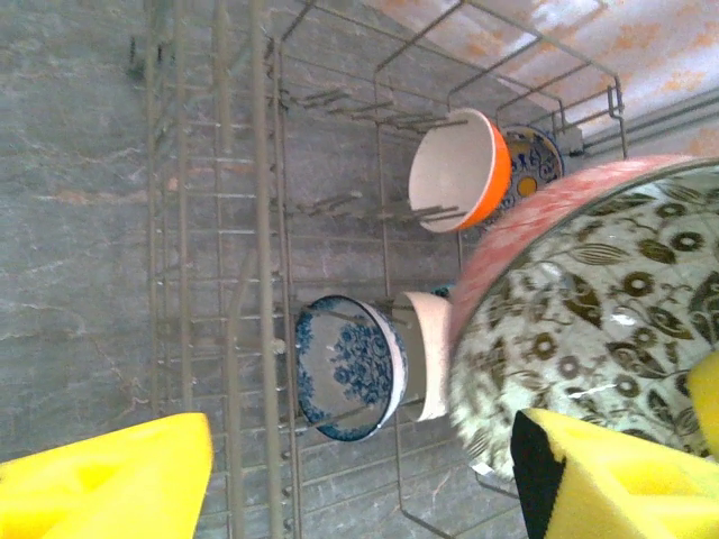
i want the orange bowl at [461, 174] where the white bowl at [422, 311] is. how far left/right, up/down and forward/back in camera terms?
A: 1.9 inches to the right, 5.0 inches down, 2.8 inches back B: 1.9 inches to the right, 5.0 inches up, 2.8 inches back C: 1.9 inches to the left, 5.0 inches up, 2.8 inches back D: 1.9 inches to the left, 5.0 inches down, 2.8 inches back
D
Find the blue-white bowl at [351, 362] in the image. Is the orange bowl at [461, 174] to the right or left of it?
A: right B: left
A
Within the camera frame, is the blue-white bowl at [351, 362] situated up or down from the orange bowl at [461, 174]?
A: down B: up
A
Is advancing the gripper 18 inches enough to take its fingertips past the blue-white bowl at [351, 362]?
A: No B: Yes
B
